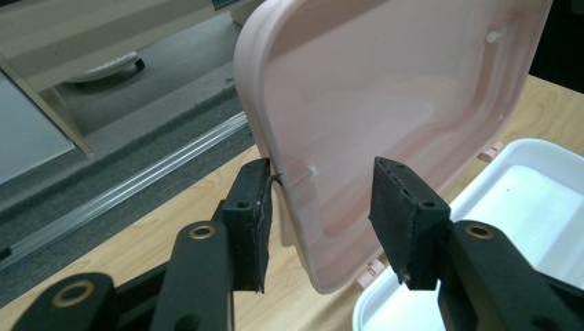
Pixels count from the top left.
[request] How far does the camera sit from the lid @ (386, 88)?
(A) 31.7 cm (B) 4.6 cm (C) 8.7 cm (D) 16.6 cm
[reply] (D)
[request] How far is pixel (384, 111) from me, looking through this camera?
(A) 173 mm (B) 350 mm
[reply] (A)
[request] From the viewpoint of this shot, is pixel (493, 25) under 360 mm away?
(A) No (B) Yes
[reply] (B)
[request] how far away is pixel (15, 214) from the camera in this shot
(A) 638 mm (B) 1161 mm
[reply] (B)
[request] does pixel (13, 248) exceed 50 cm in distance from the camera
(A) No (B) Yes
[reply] (B)
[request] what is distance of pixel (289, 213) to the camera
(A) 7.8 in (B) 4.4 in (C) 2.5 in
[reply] (B)
